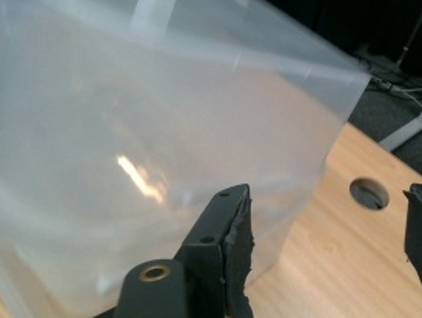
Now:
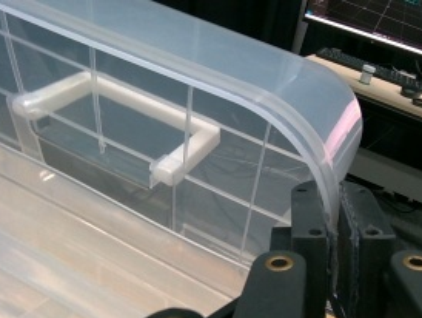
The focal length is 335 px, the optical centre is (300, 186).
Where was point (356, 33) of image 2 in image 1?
out of view
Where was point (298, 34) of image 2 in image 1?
out of view
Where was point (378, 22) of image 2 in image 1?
out of view
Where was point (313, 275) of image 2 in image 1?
on the gripper
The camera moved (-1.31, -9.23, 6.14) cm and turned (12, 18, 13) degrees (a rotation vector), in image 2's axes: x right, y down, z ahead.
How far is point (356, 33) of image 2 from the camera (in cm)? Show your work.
In image 1: out of view, so can't triangulate
Depth by eye ≈ 139.6 cm
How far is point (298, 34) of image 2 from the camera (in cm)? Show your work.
In image 1: out of view, so can't triangulate
Depth by eye ≈ 151.1 cm
